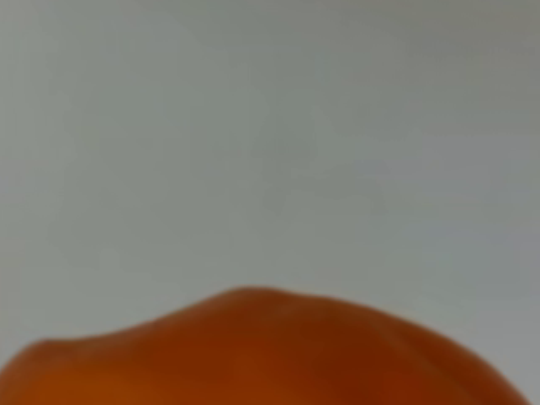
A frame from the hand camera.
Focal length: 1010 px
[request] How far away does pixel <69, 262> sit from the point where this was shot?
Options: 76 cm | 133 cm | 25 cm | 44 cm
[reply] 25 cm
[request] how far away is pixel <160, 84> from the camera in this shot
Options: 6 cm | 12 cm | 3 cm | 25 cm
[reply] 25 cm
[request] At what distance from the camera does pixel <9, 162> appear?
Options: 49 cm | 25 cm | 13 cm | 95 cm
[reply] 25 cm
